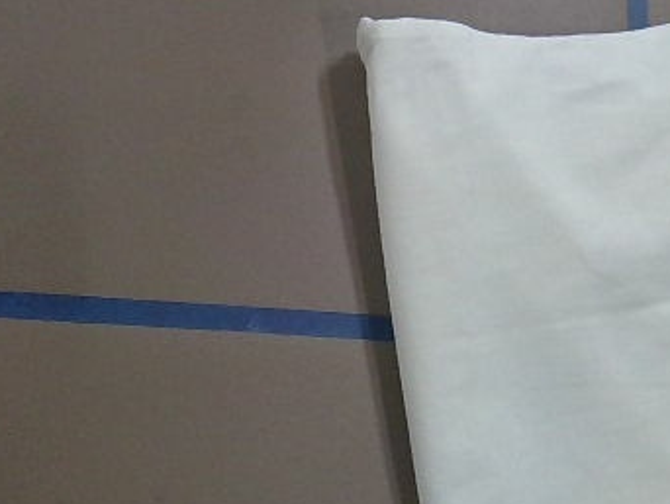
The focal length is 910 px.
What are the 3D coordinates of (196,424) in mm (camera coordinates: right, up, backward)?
(-51, -64, -335)

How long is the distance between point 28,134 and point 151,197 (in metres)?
0.052

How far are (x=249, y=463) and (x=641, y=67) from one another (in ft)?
0.776

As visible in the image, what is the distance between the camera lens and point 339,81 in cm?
37.3

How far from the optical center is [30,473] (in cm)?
31.9

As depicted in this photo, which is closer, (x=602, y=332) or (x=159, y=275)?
(x=159, y=275)

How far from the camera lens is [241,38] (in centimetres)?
36.8

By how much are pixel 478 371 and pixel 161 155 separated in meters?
0.149

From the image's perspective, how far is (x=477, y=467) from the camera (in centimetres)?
34.8

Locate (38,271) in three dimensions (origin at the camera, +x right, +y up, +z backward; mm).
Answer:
(-110, -7, -334)

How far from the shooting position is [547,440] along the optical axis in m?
0.357

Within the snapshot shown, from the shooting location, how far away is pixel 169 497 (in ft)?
1.074

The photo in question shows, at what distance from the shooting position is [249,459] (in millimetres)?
336

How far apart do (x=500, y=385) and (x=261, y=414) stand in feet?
0.307

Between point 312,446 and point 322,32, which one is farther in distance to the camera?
point 322,32

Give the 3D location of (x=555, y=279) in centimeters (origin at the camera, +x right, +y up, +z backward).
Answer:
(8.8, -1.1, -37.1)

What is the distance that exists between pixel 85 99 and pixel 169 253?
6.9cm

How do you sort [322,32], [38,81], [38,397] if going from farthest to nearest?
[322,32] > [38,81] > [38,397]

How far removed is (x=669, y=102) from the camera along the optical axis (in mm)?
400

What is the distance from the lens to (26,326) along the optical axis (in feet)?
1.079

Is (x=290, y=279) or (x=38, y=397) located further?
(x=290, y=279)

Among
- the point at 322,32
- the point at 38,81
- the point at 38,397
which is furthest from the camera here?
the point at 322,32

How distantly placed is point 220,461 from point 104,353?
5.8cm
